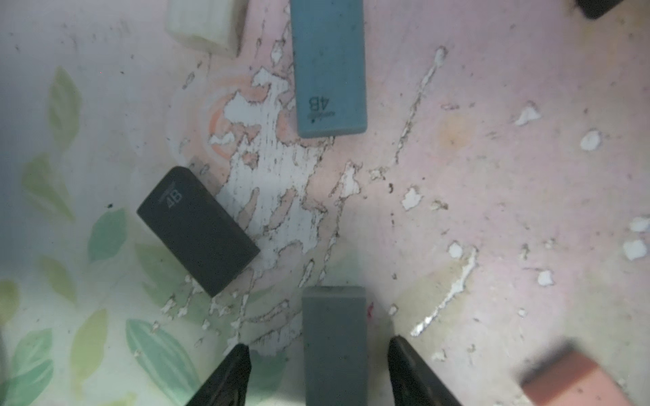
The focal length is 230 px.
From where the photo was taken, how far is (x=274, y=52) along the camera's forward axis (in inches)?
3.37

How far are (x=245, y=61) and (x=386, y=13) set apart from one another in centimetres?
5.4

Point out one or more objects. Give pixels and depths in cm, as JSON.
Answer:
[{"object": "worn floral table", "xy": [493, 176], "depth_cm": 8.2}, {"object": "pink eraser", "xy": [576, 383], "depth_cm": 7.9}, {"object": "black eraser", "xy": [196, 228], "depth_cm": 8.6}, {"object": "blue eraser", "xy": [330, 70], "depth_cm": 7.6}]

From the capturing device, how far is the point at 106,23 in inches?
3.57

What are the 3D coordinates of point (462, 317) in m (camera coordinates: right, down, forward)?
(0.055, 0.038, 0.088)

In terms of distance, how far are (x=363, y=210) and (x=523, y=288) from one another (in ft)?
0.214

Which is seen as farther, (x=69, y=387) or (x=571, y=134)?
(x=69, y=387)

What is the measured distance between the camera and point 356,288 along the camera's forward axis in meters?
0.089

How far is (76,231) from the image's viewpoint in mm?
101

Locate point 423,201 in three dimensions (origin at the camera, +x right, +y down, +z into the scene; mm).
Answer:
(39, -4, 85)

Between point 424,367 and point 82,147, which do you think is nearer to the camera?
point 424,367

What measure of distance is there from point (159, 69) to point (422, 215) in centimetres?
11.6

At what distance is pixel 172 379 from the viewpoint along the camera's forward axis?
10.3cm

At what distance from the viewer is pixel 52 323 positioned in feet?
0.349

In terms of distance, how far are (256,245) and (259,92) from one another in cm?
5.6

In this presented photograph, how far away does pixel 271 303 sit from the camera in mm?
95

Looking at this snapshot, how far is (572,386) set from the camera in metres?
0.079
